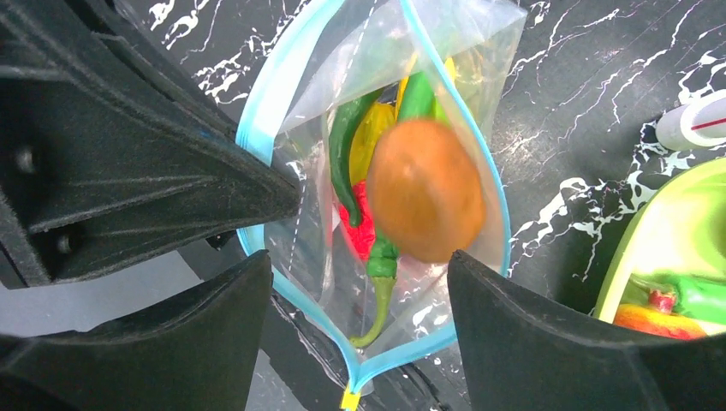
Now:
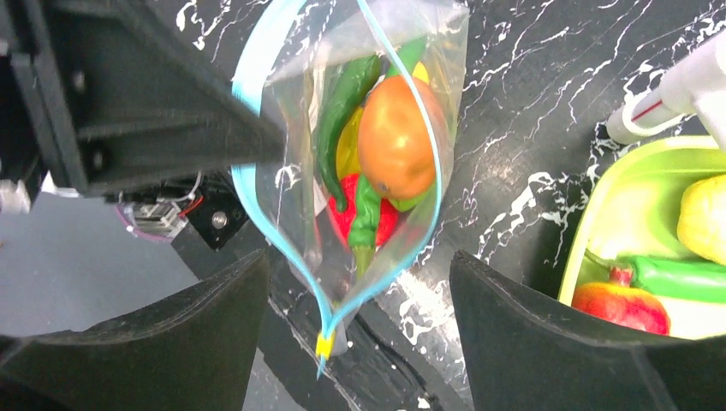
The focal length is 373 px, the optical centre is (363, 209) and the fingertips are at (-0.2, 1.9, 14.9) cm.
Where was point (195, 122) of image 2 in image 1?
[189, 185]
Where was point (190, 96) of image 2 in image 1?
[182, 157]
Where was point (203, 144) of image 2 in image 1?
[200, 207]
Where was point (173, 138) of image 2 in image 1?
[161, 204]
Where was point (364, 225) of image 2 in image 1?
[384, 253]
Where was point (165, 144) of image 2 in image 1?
[151, 211]
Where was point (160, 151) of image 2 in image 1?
[145, 219]
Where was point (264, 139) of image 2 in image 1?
[275, 193]
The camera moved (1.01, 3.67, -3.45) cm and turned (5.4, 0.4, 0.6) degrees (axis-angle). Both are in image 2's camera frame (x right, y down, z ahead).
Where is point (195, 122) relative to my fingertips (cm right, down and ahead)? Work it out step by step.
Match in image 1: (189, 185)
Lens distortion: small
Without the rotation = (189, 185) rotated by (-5.4, -0.4, -0.6) degrees = (186, 222)
Disparity in y = 222 - 122 = 100 px
Pixels from centre = 222 - 209 = 13 px
Depth = (focal length × move down - pixels from centre × move ahead) / disparity = (373 × 3.67 - 13 × (-3.45)) / 100 = (1368.91 - (-44.85)) / 100 = 1413.76 / 100 = 14.1 cm
Right of the camera = (x - centre x) × depth / focal length = (195 - 363) × 14.1 / 373 = -6.4 cm
Down from the camera = (y - centre y) × depth / focal length = (122 - 209) × 14.1 / 373 = -3.3 cm
From the fingertips = (right, down, depth) - fingertips = (-6.4, -3.3, 14.1) - (-0.2, 1.9, 14.9) = (-6.2, -5.2, -0.8) cm
Would closing now pinch that exact spot? no
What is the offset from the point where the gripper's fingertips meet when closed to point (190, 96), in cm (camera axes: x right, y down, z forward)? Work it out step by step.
Match in image 1: (182, 157)
Lens distortion: small
Without the rotation = (182, 157) rotated by (-5.4, -0.4, -0.6) degrees = (180, 194)
Disparity in y = 194 - 96 = 98 px
Pixels from centre = 194 - 209 = -15 px
Depth = (focal length × move down - pixels from centre × move ahead) / disparity = (373 × 3.67 - (-15) × (-3.45)) / 98 = (1368.91 - 51.75) / 98 = 1317.16 / 98 = 13.4 cm
Right of the camera = (x - centre x) × depth / focal length = (190 - 363) × 13.4 / 373 = -6.2 cm
Down from the camera = (y - centre y) × depth / focal length = (96 - 209) × 13.4 / 373 = -4.1 cm
From the fingertips = (right, down, depth) - fingertips = (-6.2, -4.1, 13.4) - (-0.2, 1.9, 14.9) = (-6.0, -6.0, -1.5) cm
Would closing now pinch that exact spot? no
